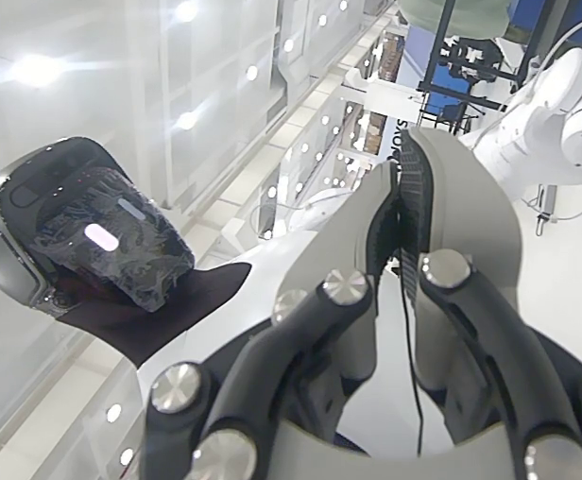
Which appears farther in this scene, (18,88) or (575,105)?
(18,88)

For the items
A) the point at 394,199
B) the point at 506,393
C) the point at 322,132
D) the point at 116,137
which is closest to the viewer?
the point at 506,393

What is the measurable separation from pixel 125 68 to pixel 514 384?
4.785 meters

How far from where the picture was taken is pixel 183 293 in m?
0.578

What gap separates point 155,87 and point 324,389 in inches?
198.56

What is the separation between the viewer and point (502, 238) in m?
0.093

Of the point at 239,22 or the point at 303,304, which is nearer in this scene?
the point at 303,304

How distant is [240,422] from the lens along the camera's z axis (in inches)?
2.83

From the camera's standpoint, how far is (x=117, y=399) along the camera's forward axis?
4.899 m

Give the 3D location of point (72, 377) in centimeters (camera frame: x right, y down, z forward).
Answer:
(-195.9, 123.5, 470.9)

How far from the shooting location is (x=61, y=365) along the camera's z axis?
4824mm

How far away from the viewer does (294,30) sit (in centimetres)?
648.9

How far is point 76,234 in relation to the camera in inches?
20.89

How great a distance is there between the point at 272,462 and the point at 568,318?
7.908ft

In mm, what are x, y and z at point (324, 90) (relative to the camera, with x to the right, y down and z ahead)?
(531, -2301, 6851)

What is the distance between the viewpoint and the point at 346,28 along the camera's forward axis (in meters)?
7.070

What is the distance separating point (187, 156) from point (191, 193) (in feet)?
1.638

